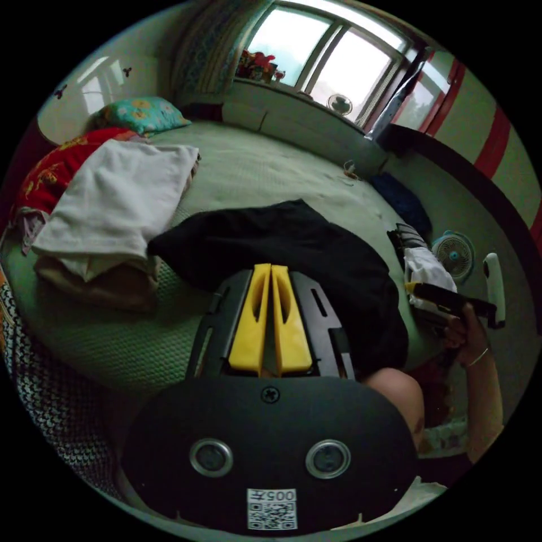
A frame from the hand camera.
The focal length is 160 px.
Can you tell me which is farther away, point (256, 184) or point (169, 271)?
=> point (256, 184)
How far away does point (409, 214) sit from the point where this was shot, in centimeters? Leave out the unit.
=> 102.4
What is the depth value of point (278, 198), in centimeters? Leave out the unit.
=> 43.2
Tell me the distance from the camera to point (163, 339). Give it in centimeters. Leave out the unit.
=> 17.9
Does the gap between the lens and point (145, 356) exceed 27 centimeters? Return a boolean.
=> False
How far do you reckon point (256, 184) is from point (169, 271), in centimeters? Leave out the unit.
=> 36.0
